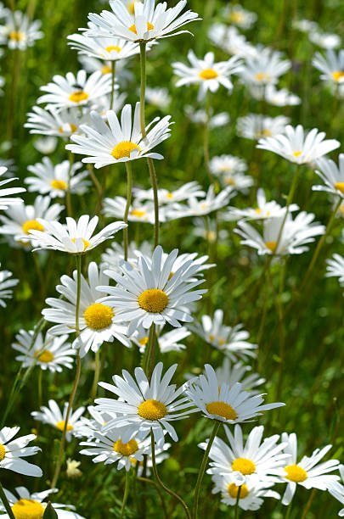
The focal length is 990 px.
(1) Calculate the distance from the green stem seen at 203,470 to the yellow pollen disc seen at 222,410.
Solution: 30 mm
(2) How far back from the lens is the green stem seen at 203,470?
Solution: 441 mm
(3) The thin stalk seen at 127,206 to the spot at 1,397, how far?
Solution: 213 mm
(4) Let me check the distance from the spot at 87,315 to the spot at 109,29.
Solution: 139 mm
